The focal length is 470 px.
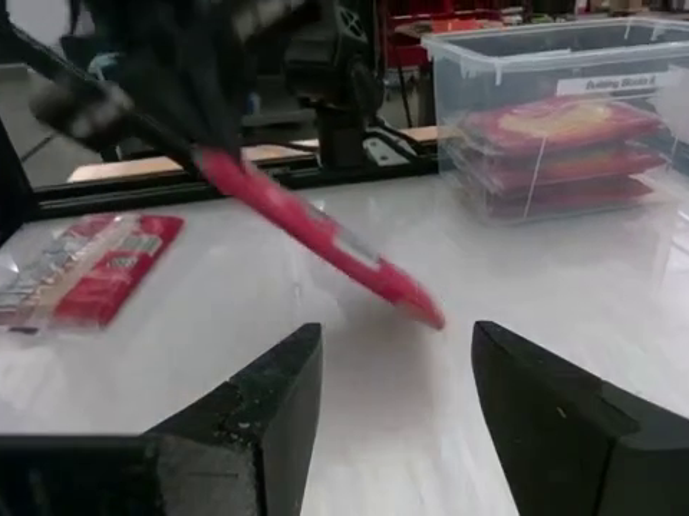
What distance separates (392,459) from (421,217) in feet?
0.847

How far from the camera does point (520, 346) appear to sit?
8.9cm

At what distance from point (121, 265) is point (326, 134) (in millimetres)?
249

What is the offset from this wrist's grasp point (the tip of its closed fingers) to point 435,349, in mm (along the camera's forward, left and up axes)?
(183, -45, -39)

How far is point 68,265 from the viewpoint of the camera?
0.377 meters

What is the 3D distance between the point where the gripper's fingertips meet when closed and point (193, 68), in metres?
0.203

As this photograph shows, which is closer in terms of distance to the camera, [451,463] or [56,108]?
[451,463]

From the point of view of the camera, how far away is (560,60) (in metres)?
0.331

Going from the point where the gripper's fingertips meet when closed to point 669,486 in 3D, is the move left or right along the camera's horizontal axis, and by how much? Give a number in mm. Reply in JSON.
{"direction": "right", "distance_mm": 22}

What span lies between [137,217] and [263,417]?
0.432 metres

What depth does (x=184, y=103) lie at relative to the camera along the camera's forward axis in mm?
241

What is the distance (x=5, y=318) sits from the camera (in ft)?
1.076

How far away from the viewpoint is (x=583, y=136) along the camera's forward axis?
37.7 centimetres

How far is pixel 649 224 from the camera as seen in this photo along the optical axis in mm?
400

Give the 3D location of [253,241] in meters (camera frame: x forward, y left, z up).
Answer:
(0.420, 0.082, 0.015)

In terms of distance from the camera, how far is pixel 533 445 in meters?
0.077

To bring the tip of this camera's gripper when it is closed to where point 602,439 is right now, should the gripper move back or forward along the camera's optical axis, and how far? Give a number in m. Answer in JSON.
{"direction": "back", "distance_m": 0.050}

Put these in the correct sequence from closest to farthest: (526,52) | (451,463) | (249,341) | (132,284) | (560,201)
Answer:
(451,463), (249,341), (132,284), (560,201), (526,52)

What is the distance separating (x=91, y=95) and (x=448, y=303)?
0.873ft

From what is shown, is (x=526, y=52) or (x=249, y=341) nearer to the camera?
(x=249, y=341)

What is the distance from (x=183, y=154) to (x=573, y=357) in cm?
39.7

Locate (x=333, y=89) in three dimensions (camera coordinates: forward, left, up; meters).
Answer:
(0.465, 0.011, 0.169)

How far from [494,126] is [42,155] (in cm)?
357.1

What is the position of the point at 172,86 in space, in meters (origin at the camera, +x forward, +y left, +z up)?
(0.242, 0.089, 0.089)

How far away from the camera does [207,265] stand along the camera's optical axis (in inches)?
15.34

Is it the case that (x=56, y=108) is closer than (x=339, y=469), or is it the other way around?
(x=339, y=469)

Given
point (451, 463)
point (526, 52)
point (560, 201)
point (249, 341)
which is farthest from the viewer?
point (526, 52)
